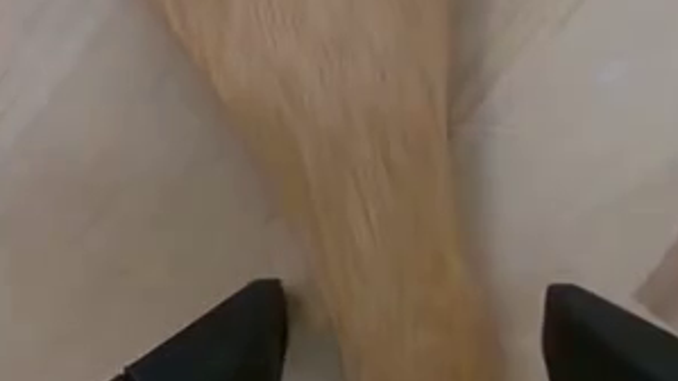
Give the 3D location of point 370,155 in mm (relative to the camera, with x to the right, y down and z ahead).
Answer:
(5, -5, 104)

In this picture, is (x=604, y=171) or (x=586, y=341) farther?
(x=604, y=171)

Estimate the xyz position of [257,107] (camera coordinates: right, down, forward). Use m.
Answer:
(-0.011, -0.012, 0.103)

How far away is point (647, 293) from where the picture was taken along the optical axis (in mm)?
122

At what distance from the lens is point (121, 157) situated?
0.350ft

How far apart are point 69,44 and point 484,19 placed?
0.199 ft

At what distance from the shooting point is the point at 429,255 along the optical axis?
10.9 centimetres

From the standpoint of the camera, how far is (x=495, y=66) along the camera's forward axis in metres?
0.112

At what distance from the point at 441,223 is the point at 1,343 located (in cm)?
6.8

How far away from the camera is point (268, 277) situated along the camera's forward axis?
112mm

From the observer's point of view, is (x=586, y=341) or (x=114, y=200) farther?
(x=114, y=200)

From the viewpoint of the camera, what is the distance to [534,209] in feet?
0.383

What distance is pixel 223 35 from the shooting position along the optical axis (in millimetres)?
101

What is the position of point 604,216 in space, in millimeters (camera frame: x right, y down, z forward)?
(43, 4, 118)

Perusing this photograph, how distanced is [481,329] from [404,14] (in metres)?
0.050

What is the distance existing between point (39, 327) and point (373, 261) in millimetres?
51

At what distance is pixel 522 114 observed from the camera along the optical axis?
0.114 metres

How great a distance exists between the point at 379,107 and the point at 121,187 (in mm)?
39

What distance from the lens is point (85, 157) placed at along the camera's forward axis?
10.6 centimetres

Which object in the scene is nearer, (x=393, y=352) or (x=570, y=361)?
(x=570, y=361)
